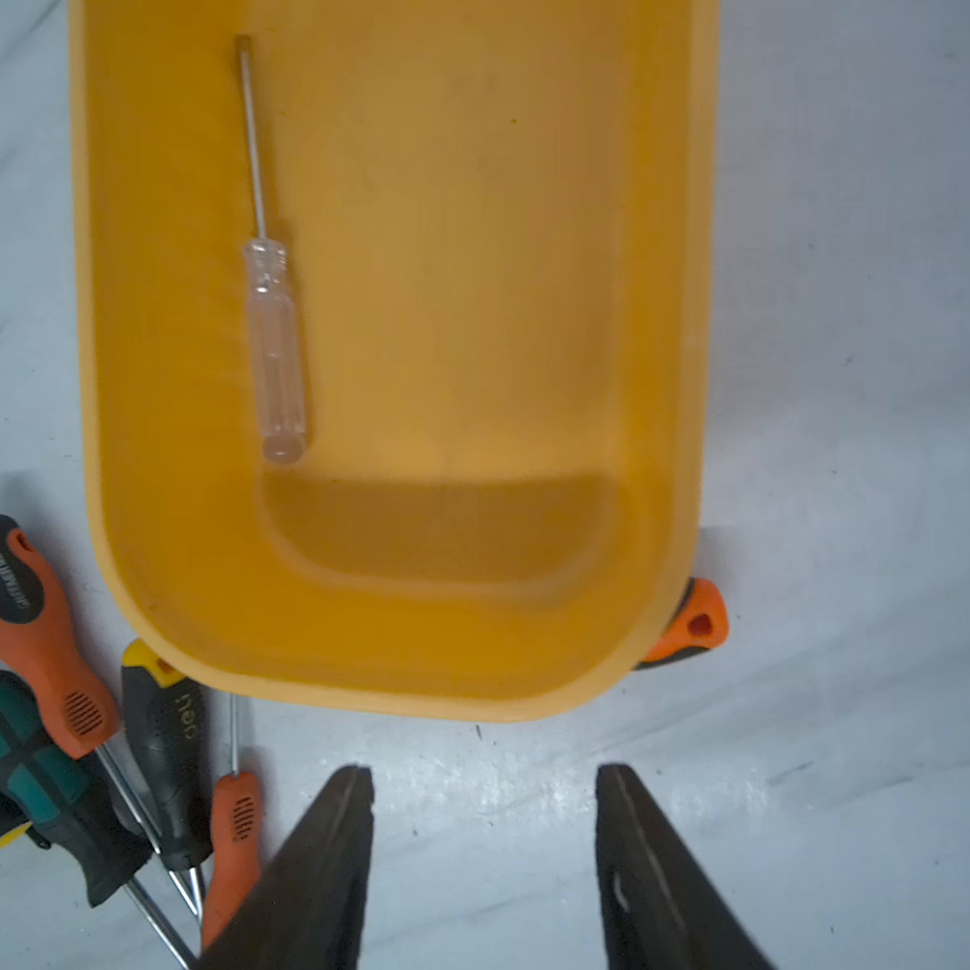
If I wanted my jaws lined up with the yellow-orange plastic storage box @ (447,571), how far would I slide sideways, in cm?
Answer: Left: 1.5 cm.
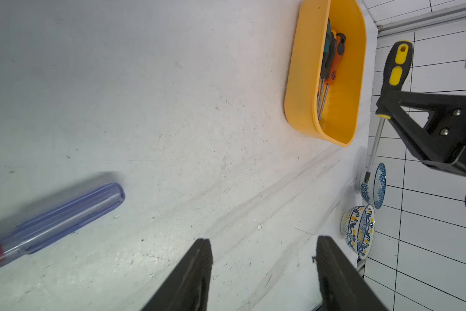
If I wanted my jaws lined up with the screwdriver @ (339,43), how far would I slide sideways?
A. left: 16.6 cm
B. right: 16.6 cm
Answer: B
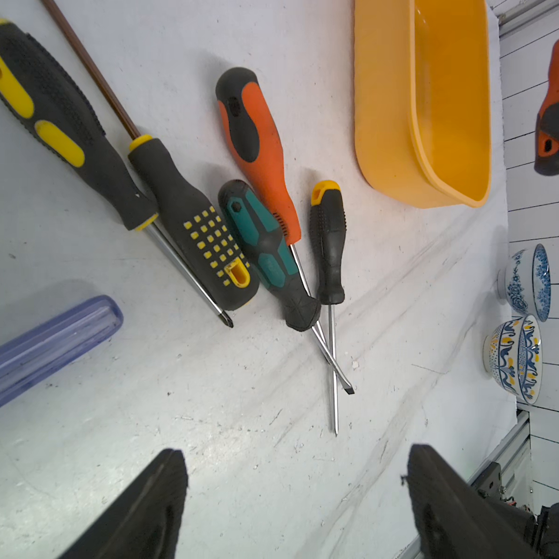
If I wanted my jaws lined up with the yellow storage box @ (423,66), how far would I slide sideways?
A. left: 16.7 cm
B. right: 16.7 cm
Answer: B
